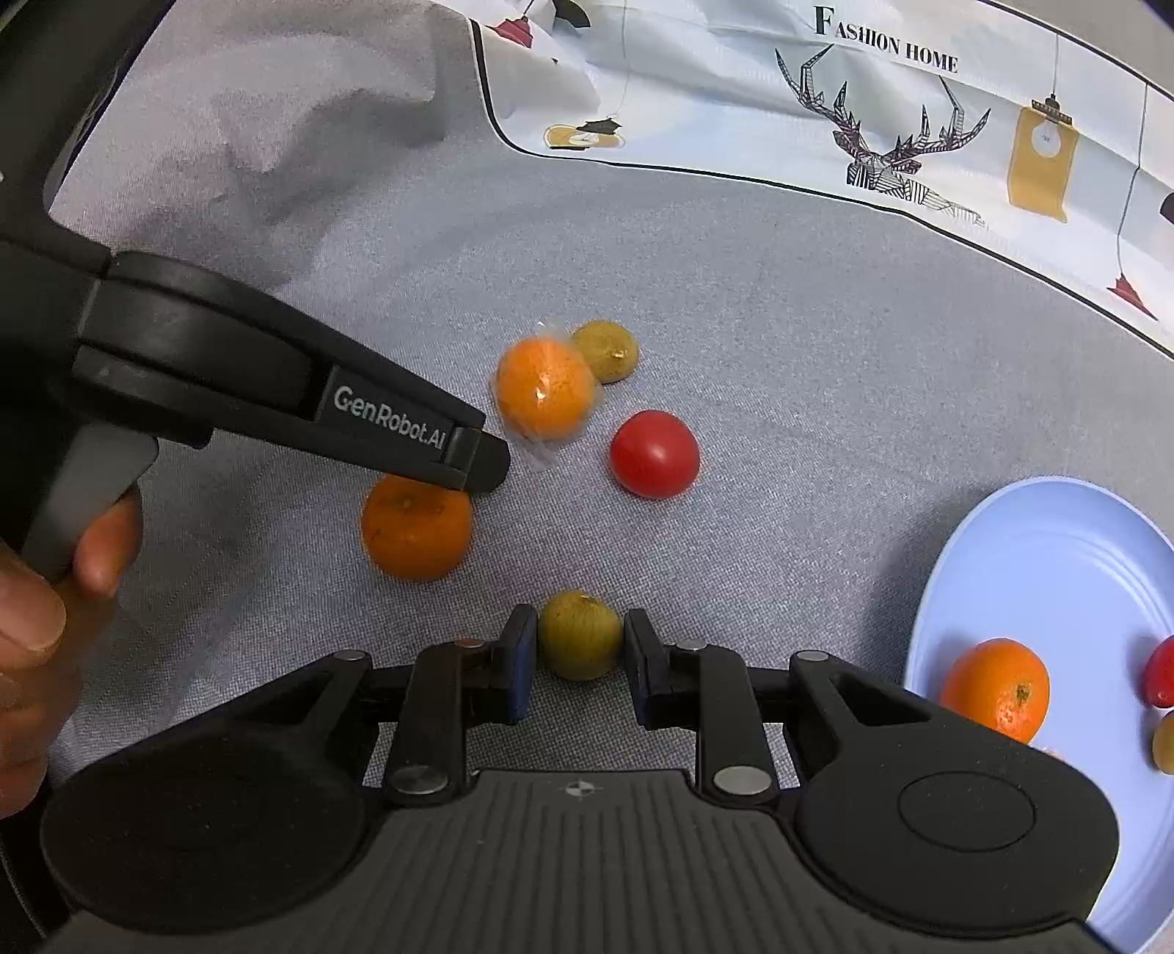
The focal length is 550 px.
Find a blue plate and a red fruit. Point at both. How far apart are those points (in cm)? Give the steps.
Blue plate: pixel (996, 581), depth ≈ 16.3 cm
Red fruit: pixel (654, 455), depth ≈ 18.9 cm
Difference in the image plane ≈ 14.0 cm
Depth difference = 18.9 - 16.3 = 2.6 cm
Distance = √(difference in the image plane² + depth difference²) = √(14.0² + 2.6²) = 14.2 cm
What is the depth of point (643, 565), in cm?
18.6
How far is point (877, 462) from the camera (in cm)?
20.5
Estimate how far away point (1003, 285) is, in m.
0.261
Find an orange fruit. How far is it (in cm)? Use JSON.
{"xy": [417, 528], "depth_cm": 17.2}
